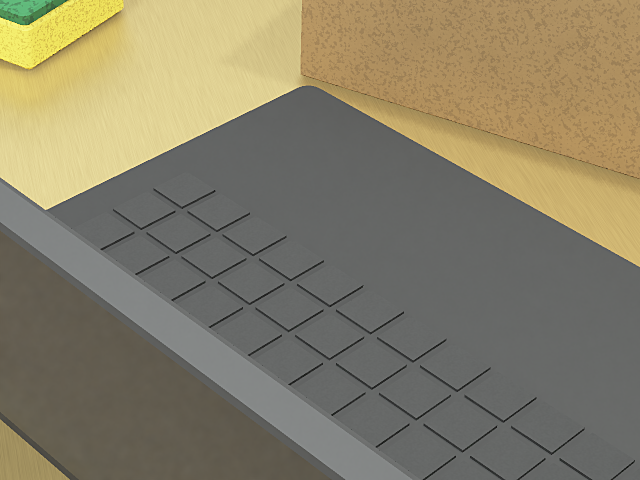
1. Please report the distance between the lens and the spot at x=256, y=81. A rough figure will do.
About 668 mm from the camera.
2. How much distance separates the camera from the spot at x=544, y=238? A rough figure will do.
The depth is 564 mm.
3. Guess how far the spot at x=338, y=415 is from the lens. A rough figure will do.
488 mm or so.
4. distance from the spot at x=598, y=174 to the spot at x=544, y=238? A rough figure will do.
Straight line: 67 mm.
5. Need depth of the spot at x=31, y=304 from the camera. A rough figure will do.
It's about 313 mm away.
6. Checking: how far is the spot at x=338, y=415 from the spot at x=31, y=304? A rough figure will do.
Close to 190 mm.
